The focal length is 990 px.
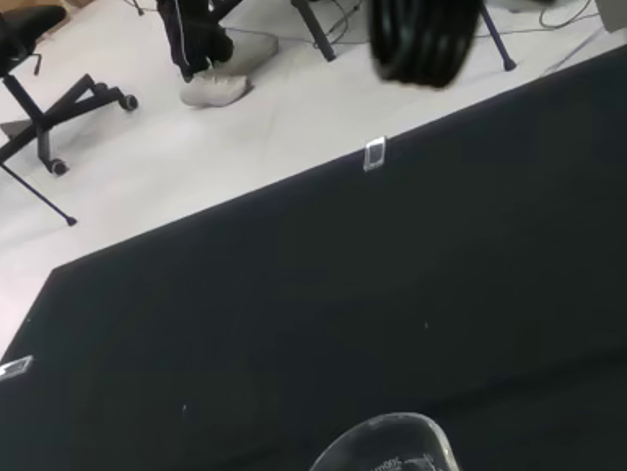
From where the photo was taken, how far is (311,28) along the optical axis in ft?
10.449

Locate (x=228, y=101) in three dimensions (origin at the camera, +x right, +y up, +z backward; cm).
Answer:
(-27.1, 43.1, -323.4)

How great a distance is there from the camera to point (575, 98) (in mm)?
749

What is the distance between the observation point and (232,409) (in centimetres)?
65.0

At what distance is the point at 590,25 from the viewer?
98.02 inches

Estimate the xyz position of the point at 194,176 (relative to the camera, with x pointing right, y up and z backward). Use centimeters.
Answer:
(-34.5, 17.1, -293.5)

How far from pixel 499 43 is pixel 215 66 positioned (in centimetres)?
111.6

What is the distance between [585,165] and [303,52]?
2706 millimetres

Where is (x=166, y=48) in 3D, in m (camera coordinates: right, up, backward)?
(-0.594, 0.765, -4.130)

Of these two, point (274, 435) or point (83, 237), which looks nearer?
point (274, 435)

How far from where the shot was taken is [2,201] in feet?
11.855

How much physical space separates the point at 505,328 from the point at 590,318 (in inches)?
2.05

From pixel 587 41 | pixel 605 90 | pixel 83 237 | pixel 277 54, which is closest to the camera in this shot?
pixel 605 90

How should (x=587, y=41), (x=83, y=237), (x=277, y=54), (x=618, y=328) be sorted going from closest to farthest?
(x=618, y=328), (x=587, y=41), (x=83, y=237), (x=277, y=54)

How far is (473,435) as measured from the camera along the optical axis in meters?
0.524

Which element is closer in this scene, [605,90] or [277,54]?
[605,90]

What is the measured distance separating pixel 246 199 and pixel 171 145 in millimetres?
2380

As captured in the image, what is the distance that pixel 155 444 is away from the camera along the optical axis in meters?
0.662

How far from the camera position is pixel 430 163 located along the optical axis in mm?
779

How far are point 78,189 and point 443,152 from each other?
2.681m

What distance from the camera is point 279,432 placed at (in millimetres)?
608

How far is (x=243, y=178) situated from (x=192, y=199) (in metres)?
0.165

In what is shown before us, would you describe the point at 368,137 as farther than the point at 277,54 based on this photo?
No
